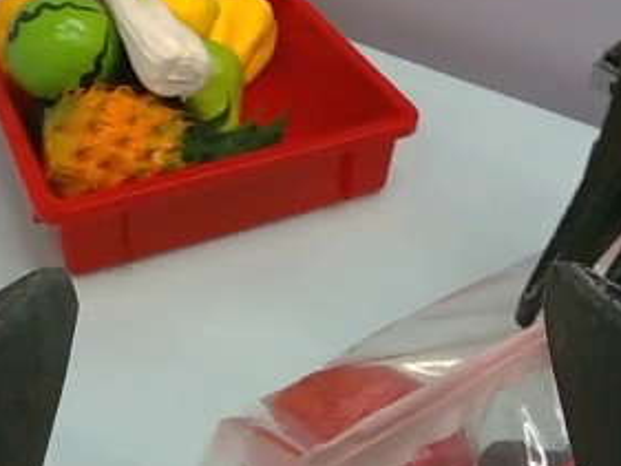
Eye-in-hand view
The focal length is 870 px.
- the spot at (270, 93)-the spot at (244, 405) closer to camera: the spot at (244, 405)
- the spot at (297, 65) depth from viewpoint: 30.9 inches
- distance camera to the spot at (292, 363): 22.0 inches
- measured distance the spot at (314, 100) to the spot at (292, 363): 11.2 inches
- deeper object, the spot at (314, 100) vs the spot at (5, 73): the spot at (314, 100)
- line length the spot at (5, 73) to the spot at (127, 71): 4.0 inches
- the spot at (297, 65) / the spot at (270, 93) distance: 1.4 inches
